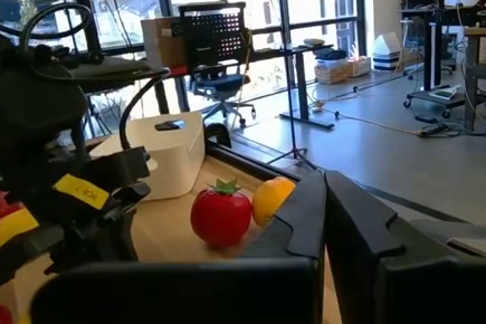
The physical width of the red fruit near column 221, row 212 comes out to 66 mm.
